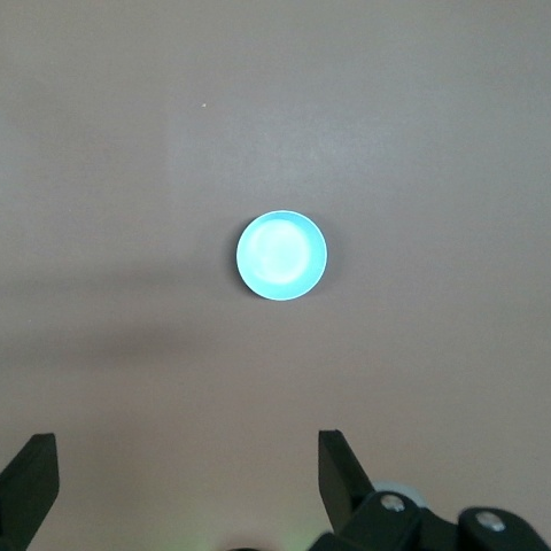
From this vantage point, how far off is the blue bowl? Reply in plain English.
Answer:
From the lens, the blue bowl is about 628 millimetres away.
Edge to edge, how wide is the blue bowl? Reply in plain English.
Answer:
Side to side, the width of the blue bowl is about 122 millimetres.
